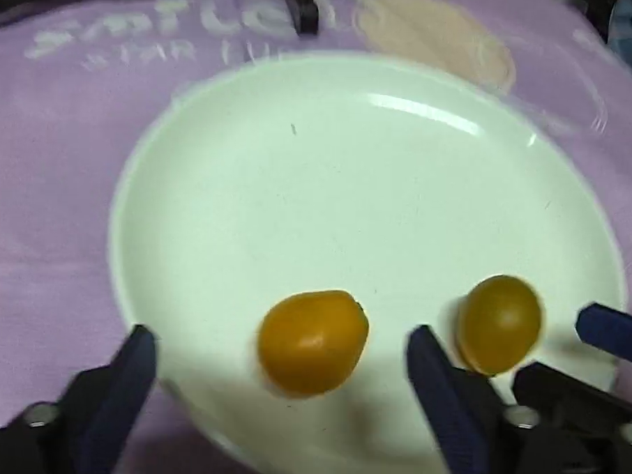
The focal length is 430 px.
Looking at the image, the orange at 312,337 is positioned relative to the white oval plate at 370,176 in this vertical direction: down.
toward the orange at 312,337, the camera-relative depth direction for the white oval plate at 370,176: closer
